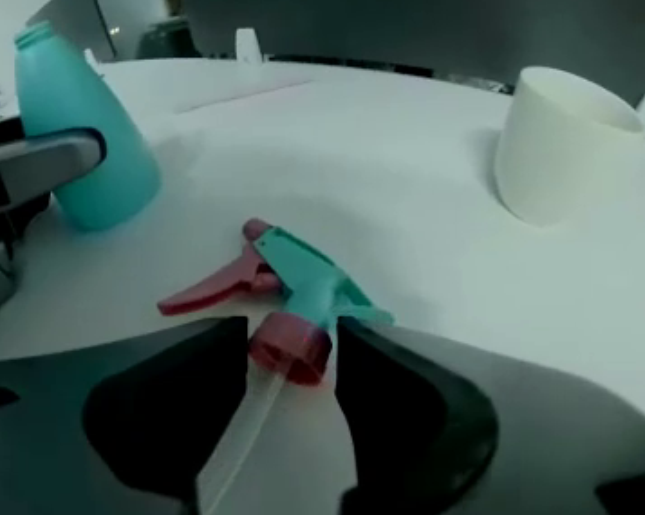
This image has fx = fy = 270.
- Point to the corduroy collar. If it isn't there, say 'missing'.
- missing
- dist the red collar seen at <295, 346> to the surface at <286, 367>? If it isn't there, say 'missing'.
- 0.016 m.
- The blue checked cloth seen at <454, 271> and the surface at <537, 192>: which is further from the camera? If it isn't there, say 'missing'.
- missing
